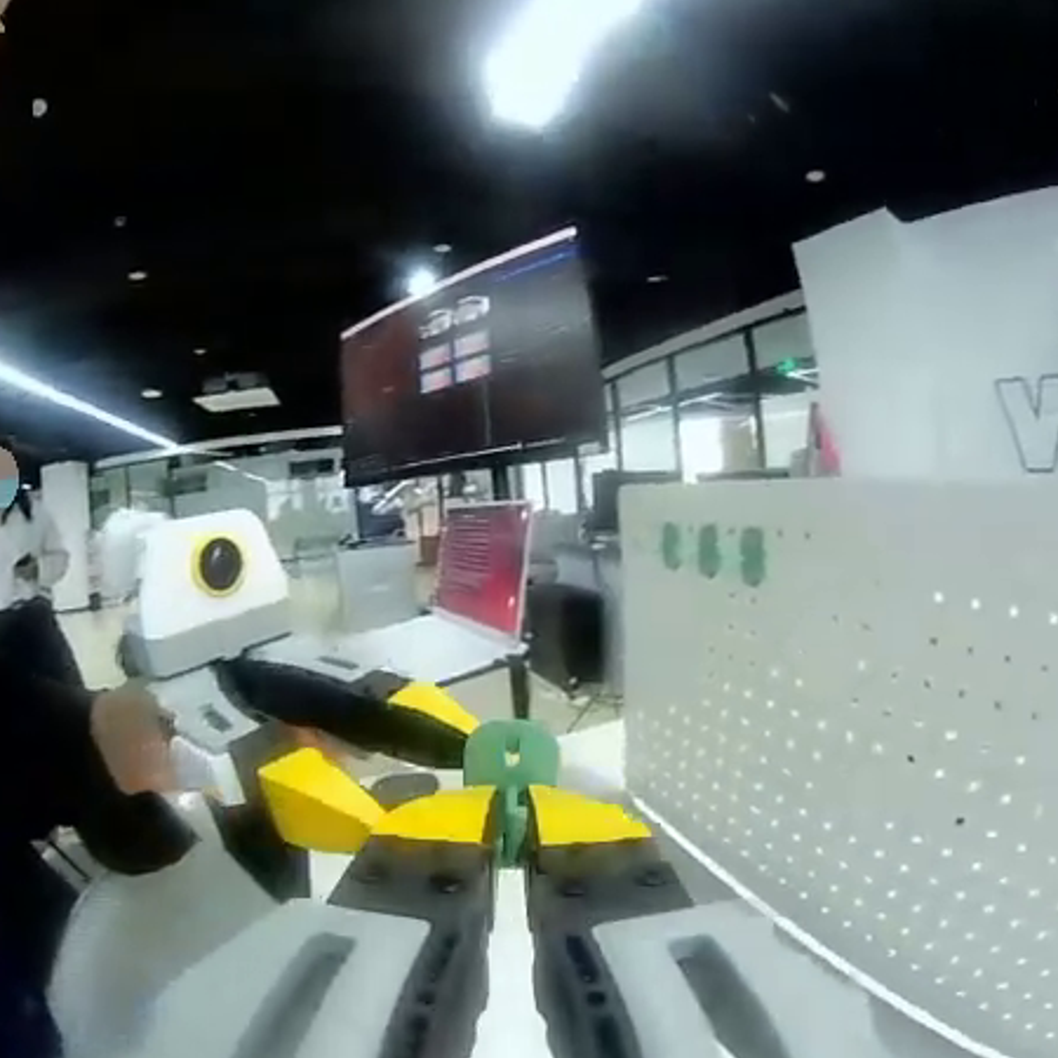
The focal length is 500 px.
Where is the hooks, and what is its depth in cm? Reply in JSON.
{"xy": [708, 548], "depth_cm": 38.3}
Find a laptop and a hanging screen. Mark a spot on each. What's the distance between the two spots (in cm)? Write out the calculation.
Laptop: at (485, 565), depth ≈ 91.5 cm
Hanging screen: at (461, 353), depth ≈ 77.7 cm
Offset across the image ≈ 35.5 cm
Depth offset = 91.5 - 77.7 = 13.8 cm
Total distance = √(offset across the image² + depth offset²) = √(35.5² + 13.8²) = 38.1 cm
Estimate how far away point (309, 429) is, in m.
4.973
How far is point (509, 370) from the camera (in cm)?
72.4
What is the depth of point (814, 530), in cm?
27.8
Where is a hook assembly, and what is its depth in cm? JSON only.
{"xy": [513, 765], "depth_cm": 12.4}
